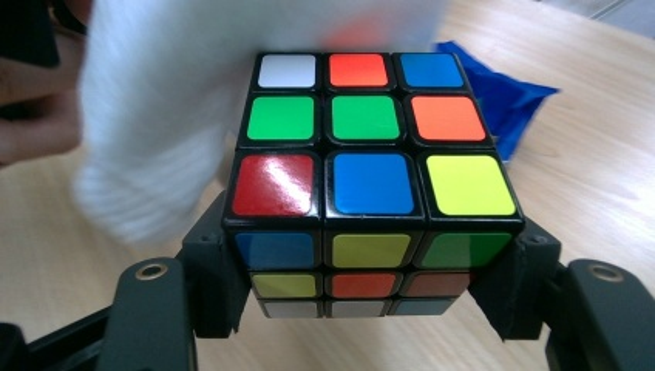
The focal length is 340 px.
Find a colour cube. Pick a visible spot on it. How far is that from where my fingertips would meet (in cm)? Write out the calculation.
Where the fingertips would meet: pixel (353, 211), depth ≈ 11.2 cm
Colour cube: pixel (371, 214), depth ≈ 6.7 cm
Forward = object depth - fingertip depth = 6.7 - 11.2 = -4.5 cm
Right of the fingertips ≈ 0.0 cm
Down from the fingertips ≈ -0.3 cm
Straight-line distance = √(forward² + right² + down²) = √((-4.5)² + 0.0² + (-0.3)²) = 4.5 cm
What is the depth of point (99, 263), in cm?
17.9
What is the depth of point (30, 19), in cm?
8.9
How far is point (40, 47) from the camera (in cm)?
9.3
